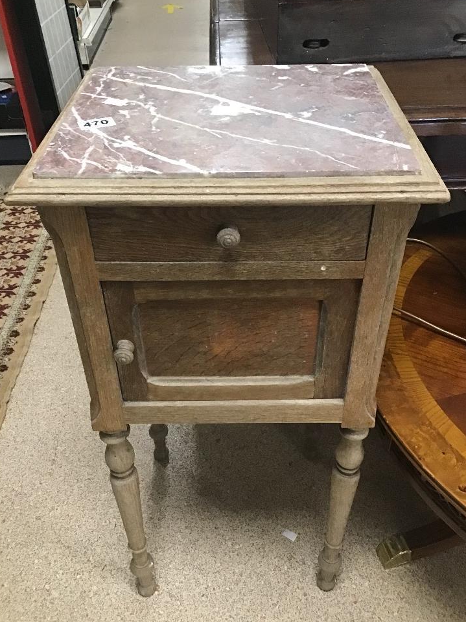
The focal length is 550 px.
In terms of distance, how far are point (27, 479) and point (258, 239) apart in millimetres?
823

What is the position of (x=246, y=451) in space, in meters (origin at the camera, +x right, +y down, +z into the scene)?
(0.03, 0.30, 1.15)

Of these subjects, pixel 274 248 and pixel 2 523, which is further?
pixel 2 523

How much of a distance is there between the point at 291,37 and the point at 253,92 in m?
0.28

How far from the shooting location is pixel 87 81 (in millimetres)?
696

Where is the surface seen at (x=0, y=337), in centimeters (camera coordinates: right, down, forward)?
(-60, 7, 143)

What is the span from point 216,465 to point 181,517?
0.43 feet

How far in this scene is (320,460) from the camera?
113cm

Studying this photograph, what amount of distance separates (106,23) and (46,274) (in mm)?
2422

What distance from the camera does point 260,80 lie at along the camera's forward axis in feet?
2.28

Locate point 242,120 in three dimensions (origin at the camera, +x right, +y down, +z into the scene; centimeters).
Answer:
(1, -21, 60)

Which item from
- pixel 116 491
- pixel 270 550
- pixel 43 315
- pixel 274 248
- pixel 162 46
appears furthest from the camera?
pixel 162 46

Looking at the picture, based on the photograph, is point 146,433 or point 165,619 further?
point 146,433

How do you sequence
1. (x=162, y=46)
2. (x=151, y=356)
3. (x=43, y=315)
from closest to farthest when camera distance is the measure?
(x=151, y=356), (x=43, y=315), (x=162, y=46)

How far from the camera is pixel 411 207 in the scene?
0.52 m

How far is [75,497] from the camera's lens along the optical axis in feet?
3.53

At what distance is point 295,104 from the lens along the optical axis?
25.1 inches

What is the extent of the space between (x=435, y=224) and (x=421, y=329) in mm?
350

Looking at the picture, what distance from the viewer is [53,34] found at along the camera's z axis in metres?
1.91

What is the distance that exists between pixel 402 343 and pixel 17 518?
78 centimetres

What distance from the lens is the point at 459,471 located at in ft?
2.29

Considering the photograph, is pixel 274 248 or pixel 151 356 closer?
pixel 274 248

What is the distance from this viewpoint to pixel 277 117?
607 millimetres
